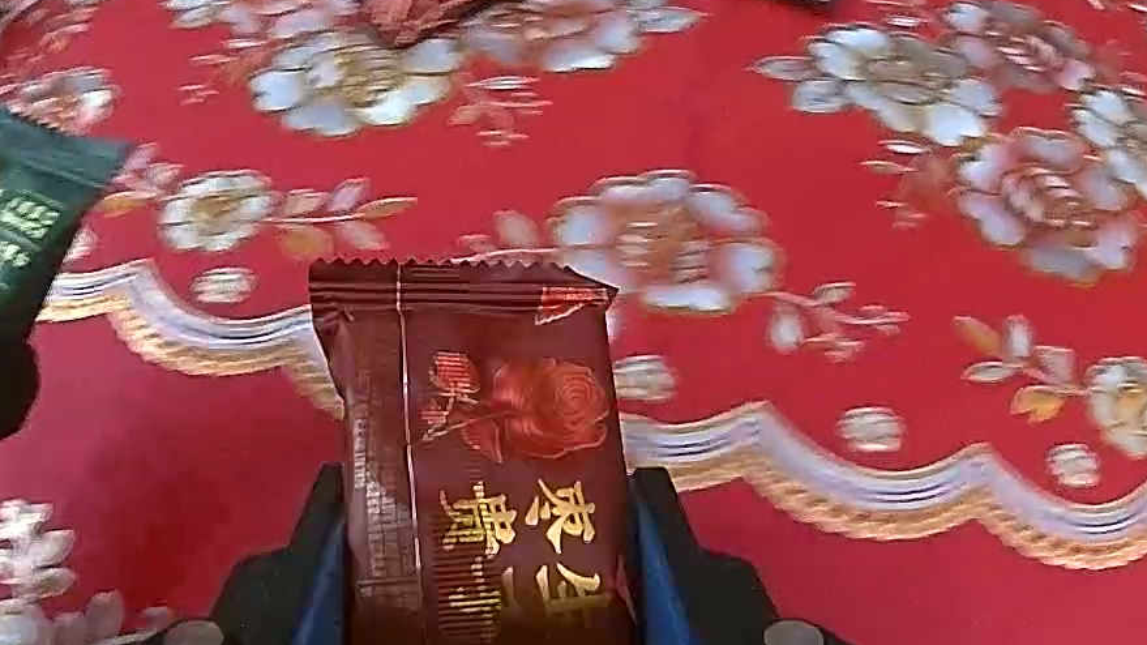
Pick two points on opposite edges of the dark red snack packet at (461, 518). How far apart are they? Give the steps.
Real span ≈ 3.7 cm
Edge pixels: (349, 523), (624, 513)
Span in the image = sqrt((624 - 349)^2 + (523 - 513)^2) = 275 px
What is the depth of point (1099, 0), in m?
0.24
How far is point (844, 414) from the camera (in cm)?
15.2
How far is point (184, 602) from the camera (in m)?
0.14
